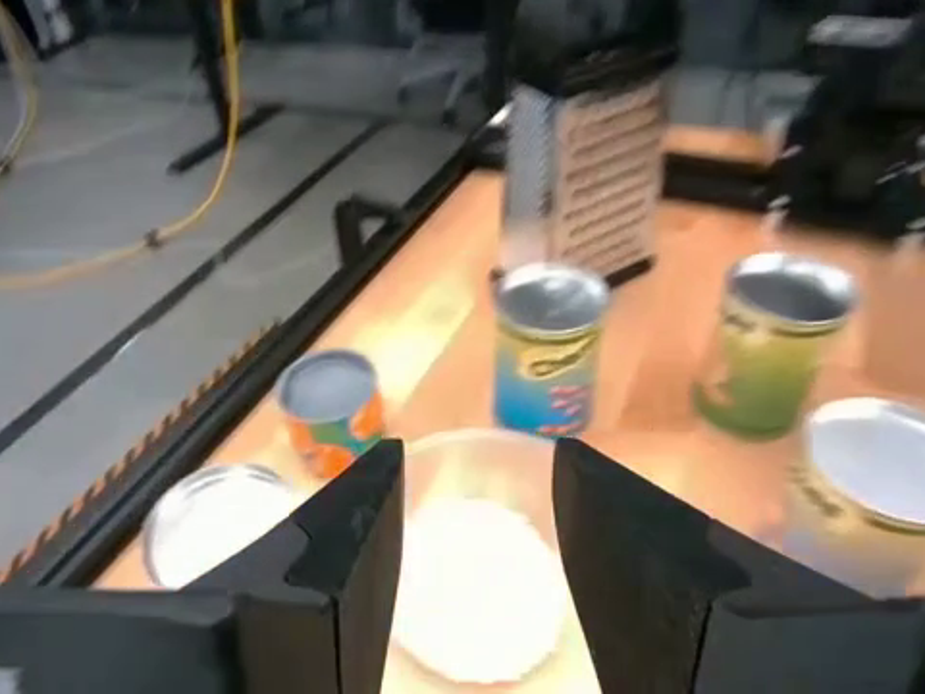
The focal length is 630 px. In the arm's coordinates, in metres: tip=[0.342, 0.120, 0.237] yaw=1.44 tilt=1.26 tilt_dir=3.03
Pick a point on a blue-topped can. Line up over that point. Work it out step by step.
Blue-topped can: at (552, 297)
Going straight down, the gripper lands: below the picture
Gap right in the picture ≈ 0.063 m
Gap up in the picture ≈ 0.241 m
Picture right, in the arm's axes = (cos(yaw), sin(yaw)) = (cos(1.44), sin(1.44)) = (0.130, 0.991)
Picture up, in the arm's axes = (-sin(yaw), cos(yaw)) = (-0.991, 0.130)
Move = gap right · picture right + gap up · picture up = 0.063 · (0.130, 0.991) + 0.241 · (-0.991, 0.130) = (-0.231, 0.094) m
Target = tip + move = (0.342, 0.120) + (-0.231, 0.094) = (0.111, 0.214) m
Distance to move = √((-0.231)² + 0.094²) = 0.249 m
Lined up before the move (within 0.02 m)? 0.249 ≥ 0.02, so no
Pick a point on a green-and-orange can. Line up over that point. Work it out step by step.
Green-and-orange can: at (328, 396)
Going straight down, the gripper lands: below the picture
Gap right in the picture ≈ -0.077 m
Gap up in the picture ≈ 0.218 m
Picture right, in the arm's axes = (cos(yaw), sin(yaw)) = (cos(1.44), sin(1.44)) = (0.130, 0.991)
Picture up, in the arm's axes = (-sin(yaw), cos(yaw)) = (-0.991, 0.130)
Move = gap right · picture right + gap up · picture up = -0.077 · (0.130, 0.991) + 0.218 · (-0.991, 0.130) = (-0.226, -0.048) m
Target = tip + move = (0.342, 0.120) + (-0.226, -0.048) = (0.116, 0.072) m
Distance to move = √((-0.226)² + (-0.048)²) = 0.231 m
Lined up before the move (within 0.02 m)? 0.231 ≥ 0.02, so no
